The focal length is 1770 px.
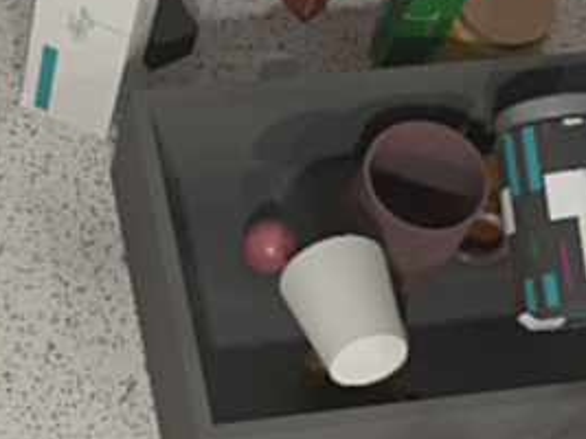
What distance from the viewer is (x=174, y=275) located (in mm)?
1176

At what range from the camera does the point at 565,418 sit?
1.237 meters

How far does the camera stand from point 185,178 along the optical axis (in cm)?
134.5

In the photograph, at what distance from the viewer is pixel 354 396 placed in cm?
129.4

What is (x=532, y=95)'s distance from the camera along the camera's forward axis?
4.428 ft

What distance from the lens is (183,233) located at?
1.324m

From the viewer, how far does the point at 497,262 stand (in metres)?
1.319

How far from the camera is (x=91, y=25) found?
1.225m

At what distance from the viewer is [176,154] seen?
4.300 ft
